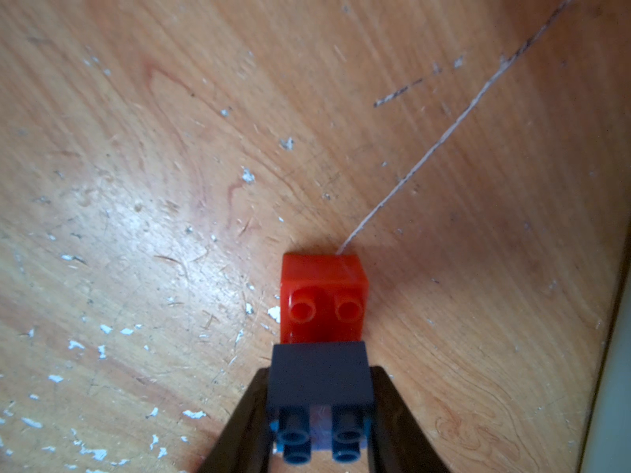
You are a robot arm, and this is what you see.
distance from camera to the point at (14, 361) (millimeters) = 123
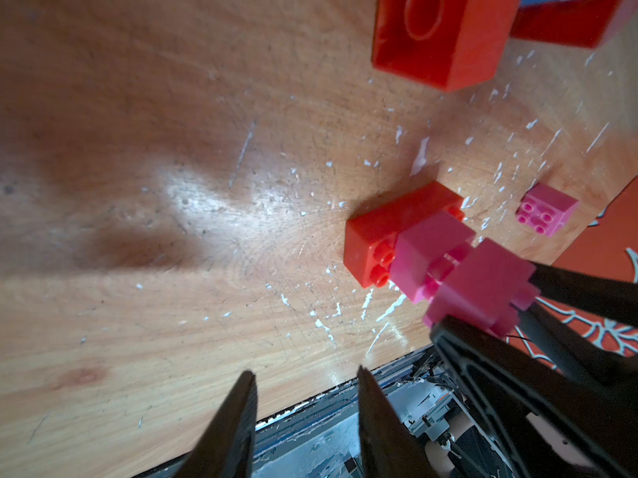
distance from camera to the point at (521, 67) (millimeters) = 137
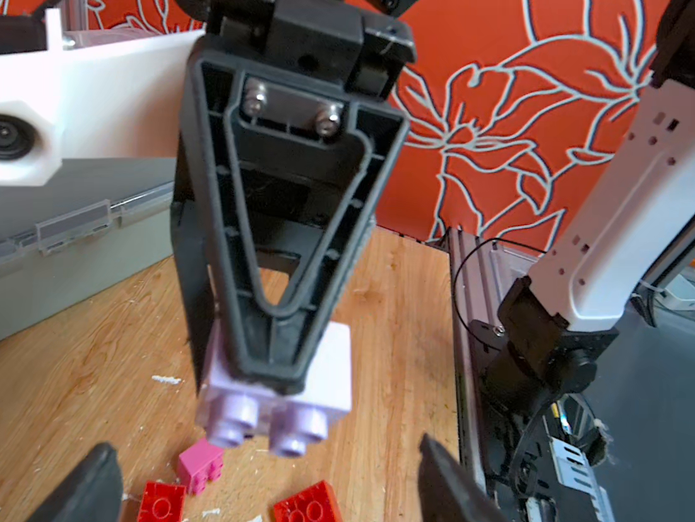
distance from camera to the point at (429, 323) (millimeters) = 588
